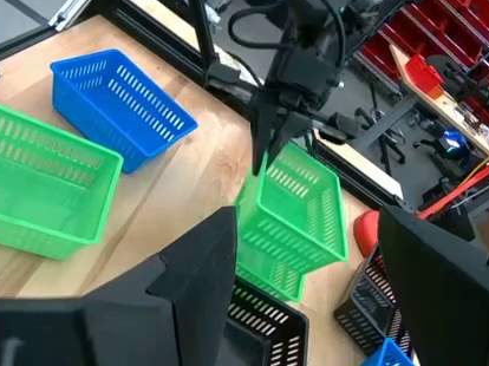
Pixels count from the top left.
What's the left-right and up-down distance between where the gripper is pointing and the black basket @ 265,338?
Answer:
18 mm left, 276 mm down
please estimate depth for the green basket @ 2,181
Answer:
approximately 353 mm
Tell me whether the green basket @ 2,181 is left or right of the end effector.
Answer:
left
Give the along-axis distance from the fingertip plane to the black basket @ 265,338.
Answer:
approximately 221 mm
